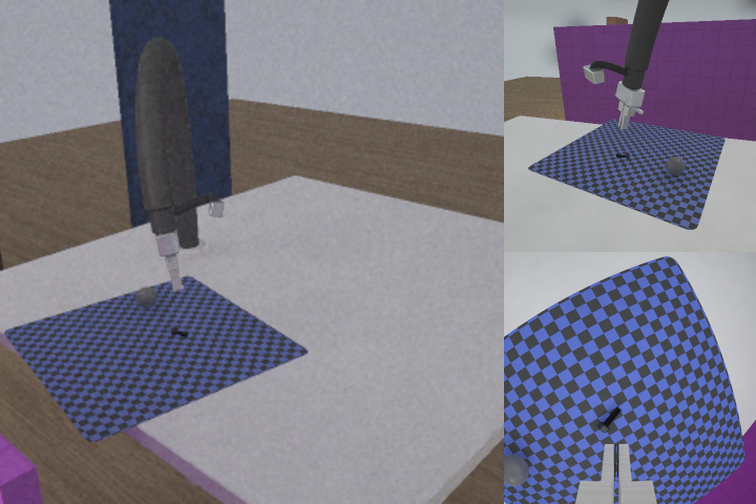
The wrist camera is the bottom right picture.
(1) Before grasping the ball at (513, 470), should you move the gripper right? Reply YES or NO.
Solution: NO
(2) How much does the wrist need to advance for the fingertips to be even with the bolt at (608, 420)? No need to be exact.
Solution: 7cm
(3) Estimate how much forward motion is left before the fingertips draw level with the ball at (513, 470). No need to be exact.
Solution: 2cm
